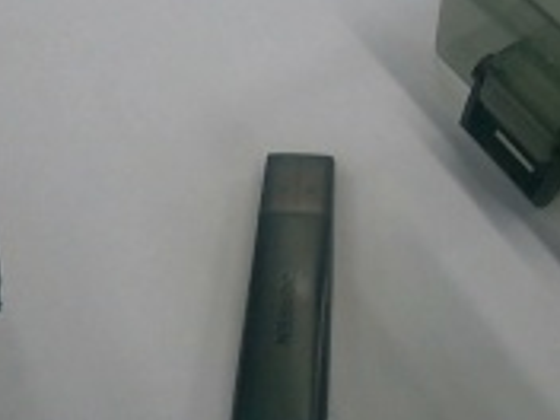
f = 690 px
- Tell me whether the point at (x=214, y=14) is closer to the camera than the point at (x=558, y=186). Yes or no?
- No.
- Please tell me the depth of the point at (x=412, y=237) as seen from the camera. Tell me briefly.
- 154 millimetres.
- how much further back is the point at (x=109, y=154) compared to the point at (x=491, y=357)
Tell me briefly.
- 29 millimetres, approximately.
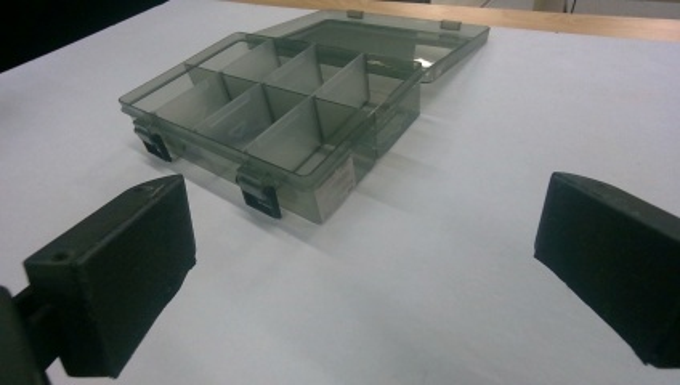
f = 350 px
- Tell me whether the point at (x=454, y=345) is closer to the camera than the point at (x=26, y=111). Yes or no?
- Yes.
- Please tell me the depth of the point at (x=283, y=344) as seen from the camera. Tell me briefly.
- 159 millimetres.
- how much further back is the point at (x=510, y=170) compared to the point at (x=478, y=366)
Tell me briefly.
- 71 millimetres, approximately.
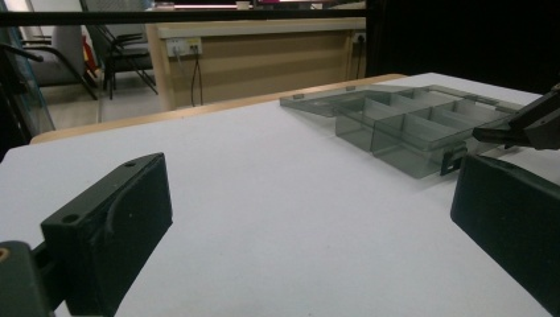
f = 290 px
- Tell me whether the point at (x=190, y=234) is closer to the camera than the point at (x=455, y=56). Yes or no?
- Yes.
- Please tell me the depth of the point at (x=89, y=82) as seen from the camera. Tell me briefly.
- 3034 millimetres.
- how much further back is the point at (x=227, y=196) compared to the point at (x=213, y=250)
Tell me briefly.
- 56 millimetres, approximately.
